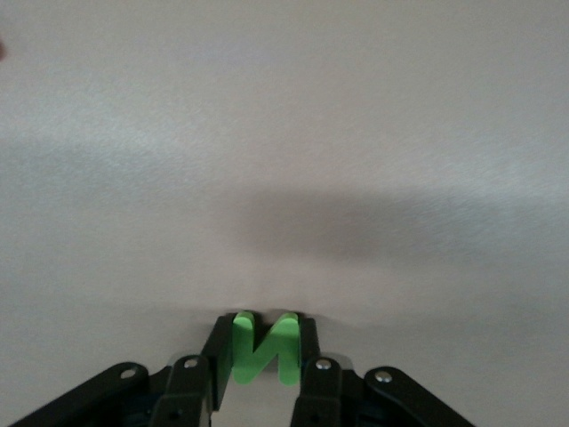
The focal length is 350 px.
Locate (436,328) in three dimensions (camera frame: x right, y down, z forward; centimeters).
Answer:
(7.0, 5.3, 16.1)

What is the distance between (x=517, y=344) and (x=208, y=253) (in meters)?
0.153

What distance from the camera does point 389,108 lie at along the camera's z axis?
0.151m

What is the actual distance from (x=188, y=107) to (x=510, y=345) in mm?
186

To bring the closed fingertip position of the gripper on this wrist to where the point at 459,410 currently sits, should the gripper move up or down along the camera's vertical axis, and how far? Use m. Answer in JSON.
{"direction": "down", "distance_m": 0.032}

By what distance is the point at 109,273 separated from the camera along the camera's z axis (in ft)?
0.515

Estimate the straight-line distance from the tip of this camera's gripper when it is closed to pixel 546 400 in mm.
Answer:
138

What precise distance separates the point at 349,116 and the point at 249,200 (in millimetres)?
58

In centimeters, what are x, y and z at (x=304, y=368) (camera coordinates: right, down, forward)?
(0.6, 5.4, 12.2)

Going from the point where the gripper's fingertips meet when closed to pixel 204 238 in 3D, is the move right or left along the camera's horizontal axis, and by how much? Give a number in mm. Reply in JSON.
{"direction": "left", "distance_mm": 27}

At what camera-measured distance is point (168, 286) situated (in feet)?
0.518

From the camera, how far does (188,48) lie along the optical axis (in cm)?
14.8

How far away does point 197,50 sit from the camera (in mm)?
148

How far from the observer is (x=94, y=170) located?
15.3cm

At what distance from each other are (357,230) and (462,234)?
0.049 m

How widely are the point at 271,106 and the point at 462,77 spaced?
0.280 feet

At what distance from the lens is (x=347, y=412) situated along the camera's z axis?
0.107 meters

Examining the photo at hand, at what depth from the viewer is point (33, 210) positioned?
0.505ft

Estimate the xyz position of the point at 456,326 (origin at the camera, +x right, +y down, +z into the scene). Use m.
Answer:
(0.080, 0.052, 0.161)

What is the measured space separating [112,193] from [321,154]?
0.095 metres

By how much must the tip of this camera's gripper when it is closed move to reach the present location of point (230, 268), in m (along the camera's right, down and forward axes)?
(-0.015, -0.039, -0.007)

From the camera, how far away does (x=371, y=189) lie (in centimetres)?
15.5
